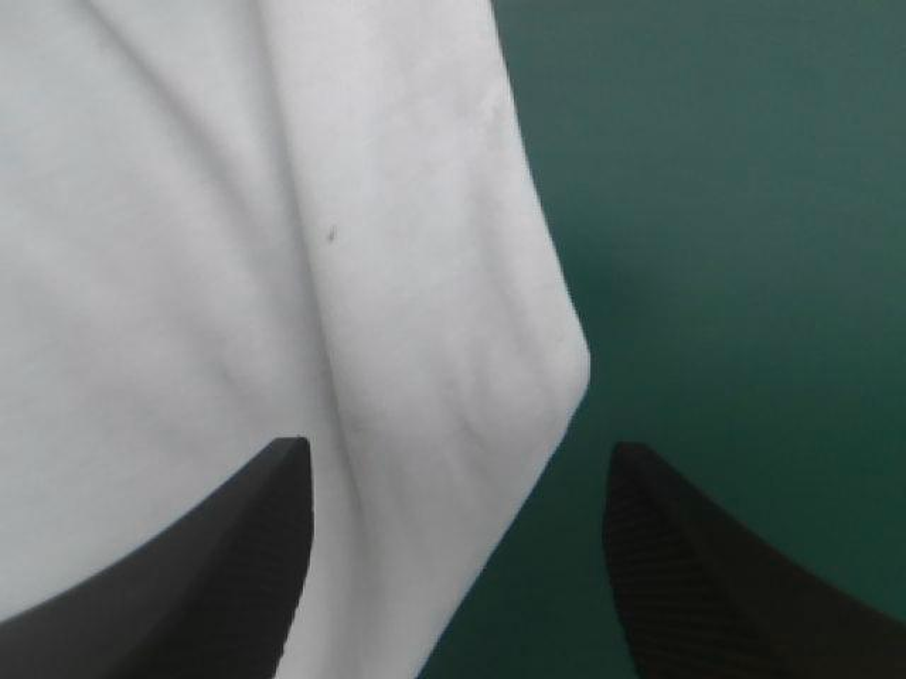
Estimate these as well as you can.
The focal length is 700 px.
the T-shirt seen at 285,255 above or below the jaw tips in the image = above
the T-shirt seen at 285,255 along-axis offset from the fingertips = 4.5 cm
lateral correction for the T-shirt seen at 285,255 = left
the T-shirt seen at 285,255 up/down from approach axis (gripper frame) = 2.9 cm up
